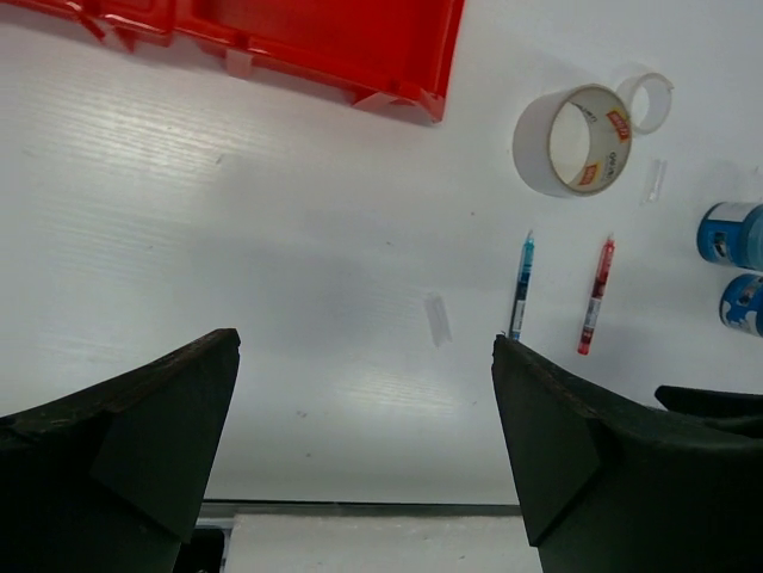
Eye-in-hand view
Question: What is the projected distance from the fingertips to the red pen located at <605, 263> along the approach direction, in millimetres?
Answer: About 226 mm.

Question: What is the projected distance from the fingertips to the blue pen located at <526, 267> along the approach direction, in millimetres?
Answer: About 205 mm.

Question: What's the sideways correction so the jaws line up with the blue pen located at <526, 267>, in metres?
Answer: Right by 0.136 m.

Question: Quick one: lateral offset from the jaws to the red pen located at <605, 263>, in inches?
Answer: Right by 8.6 in.

